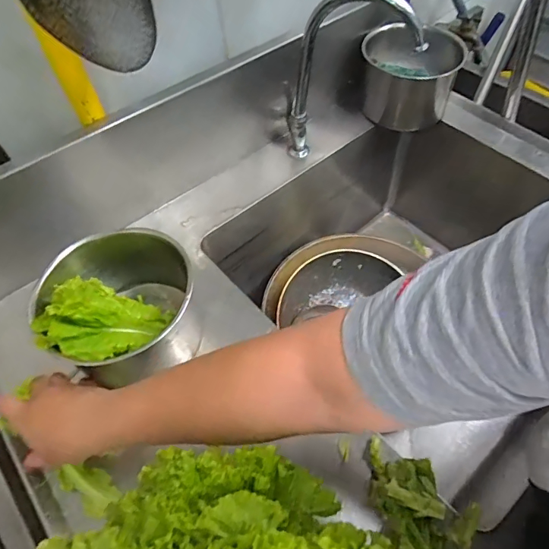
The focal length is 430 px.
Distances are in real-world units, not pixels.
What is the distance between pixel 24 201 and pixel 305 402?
43.5 cm

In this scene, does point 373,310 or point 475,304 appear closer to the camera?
point 475,304

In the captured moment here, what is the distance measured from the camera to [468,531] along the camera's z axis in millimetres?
433

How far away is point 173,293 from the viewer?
0.611 metres

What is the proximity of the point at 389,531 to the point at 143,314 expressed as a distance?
1.145 ft

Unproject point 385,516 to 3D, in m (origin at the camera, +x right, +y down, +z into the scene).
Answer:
(0.112, 0.244, 0.441)

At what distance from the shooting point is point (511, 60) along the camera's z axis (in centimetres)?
137.8

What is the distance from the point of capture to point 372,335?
29.0cm

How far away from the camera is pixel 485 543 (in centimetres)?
42.9

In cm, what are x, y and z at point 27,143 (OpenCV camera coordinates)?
(-32.1, -17.1, 56.3)

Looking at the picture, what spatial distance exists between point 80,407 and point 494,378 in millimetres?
345

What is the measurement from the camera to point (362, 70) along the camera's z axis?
786 mm

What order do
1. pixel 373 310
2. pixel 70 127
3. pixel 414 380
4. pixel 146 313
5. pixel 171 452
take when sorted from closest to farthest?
pixel 414 380 → pixel 373 310 → pixel 171 452 → pixel 146 313 → pixel 70 127

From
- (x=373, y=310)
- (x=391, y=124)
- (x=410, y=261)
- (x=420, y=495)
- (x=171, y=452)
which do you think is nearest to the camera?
(x=373, y=310)

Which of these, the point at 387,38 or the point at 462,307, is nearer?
the point at 462,307

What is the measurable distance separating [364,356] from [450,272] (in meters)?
0.079

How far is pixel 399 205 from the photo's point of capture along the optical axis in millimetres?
1036

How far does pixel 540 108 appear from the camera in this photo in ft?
3.706

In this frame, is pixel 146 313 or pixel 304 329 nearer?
pixel 304 329

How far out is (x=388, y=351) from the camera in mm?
278

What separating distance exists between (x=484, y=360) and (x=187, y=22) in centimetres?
60.9

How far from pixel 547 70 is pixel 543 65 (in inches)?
0.81

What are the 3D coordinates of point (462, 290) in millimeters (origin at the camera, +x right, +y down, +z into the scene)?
(113, 9, 255)
